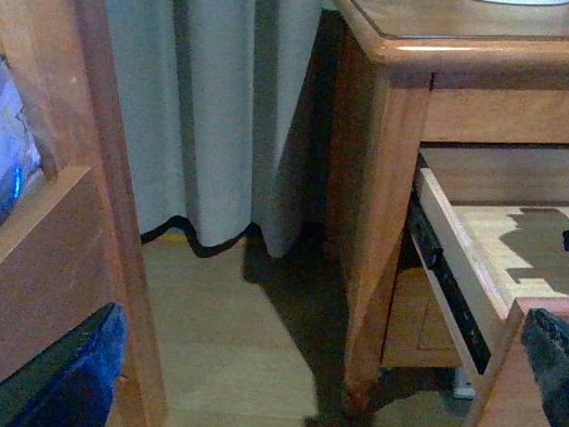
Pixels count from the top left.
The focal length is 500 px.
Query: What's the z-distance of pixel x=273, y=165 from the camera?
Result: 85.5 cm
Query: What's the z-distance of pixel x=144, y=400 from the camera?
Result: 55.9 cm
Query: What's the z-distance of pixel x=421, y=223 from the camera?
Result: 43.0 cm
